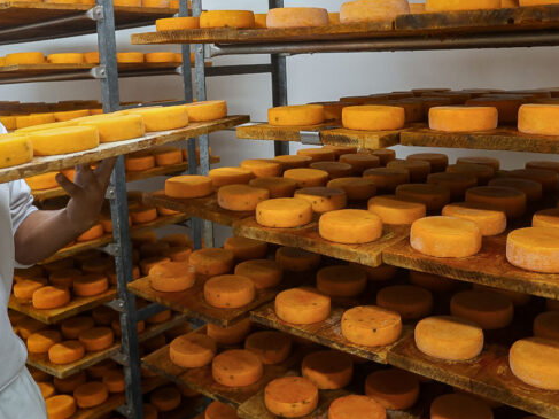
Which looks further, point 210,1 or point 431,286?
point 210,1

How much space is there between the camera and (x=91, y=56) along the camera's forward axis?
2.98 m

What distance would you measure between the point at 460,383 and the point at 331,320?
16.5 inches

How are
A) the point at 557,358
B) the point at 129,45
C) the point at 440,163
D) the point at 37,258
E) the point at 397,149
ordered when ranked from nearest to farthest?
the point at 557,358 → the point at 37,258 → the point at 440,163 → the point at 397,149 → the point at 129,45

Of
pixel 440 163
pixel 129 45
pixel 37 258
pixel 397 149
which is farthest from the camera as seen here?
pixel 129 45

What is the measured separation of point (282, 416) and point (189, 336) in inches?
23.5

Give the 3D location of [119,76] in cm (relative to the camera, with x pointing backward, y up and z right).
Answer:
(-347, 84, -101)

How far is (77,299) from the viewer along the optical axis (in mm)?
2822

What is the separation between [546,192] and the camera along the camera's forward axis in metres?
2.02

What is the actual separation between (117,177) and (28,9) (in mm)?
891

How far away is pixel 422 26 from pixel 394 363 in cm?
86

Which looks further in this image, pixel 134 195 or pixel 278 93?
pixel 134 195

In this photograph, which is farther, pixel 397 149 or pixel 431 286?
pixel 397 149

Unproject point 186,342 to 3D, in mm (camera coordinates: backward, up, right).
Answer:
(-2119, -499, -352)

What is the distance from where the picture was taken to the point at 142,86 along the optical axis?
3.97 metres

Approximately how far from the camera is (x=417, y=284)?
2004mm

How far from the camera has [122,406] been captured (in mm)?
2781

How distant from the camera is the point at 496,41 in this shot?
1669mm

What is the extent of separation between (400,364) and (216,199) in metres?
0.82

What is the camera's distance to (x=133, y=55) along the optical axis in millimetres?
2918

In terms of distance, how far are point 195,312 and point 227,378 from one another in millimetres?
254

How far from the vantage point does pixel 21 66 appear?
8.68 feet

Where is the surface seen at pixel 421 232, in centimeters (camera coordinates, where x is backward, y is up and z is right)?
(-149, -6, 35)
